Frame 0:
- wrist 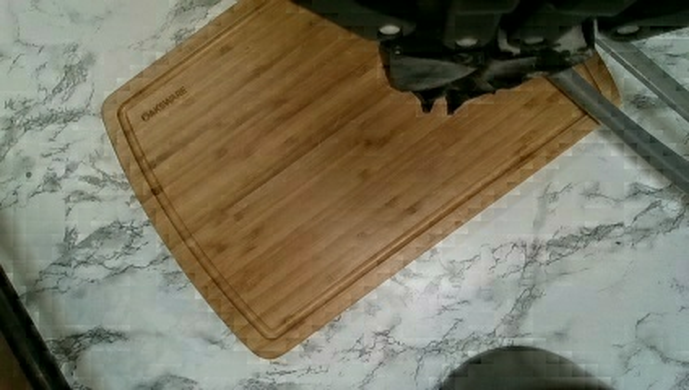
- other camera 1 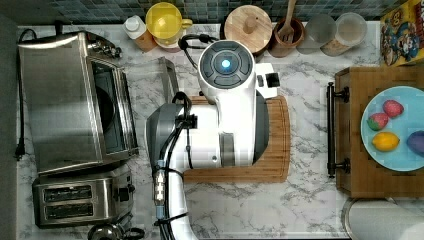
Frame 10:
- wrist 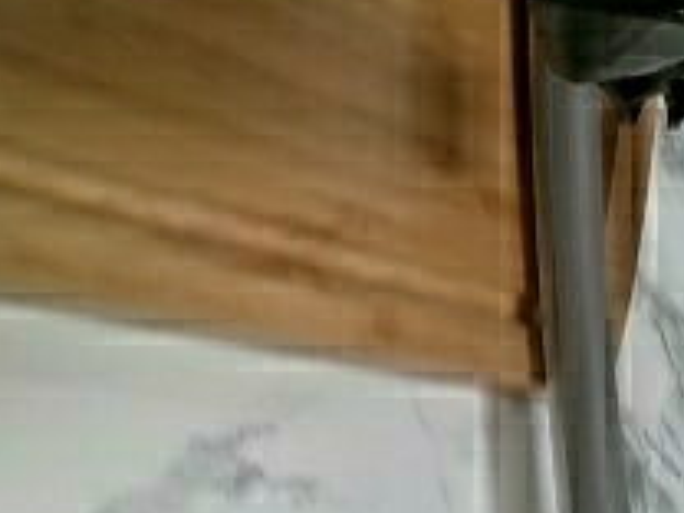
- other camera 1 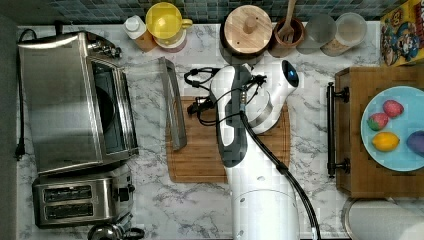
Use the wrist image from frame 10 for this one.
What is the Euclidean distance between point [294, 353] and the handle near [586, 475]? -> 72 mm
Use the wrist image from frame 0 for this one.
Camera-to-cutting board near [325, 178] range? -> The cutting board near [325, 178] sits about 451 mm away.
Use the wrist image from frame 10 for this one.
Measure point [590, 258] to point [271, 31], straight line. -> Roughly 90 mm.
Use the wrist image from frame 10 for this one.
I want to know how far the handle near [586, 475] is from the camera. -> Approximately 227 mm.
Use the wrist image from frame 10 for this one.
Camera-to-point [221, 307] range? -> Depth: 200 mm.
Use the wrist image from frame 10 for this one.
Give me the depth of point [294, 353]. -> Looks like 227 mm.
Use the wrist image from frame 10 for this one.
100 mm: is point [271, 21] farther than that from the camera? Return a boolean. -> true
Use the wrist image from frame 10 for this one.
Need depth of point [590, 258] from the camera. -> 237 mm or so.
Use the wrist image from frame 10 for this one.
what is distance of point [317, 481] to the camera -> Close to 225 mm.
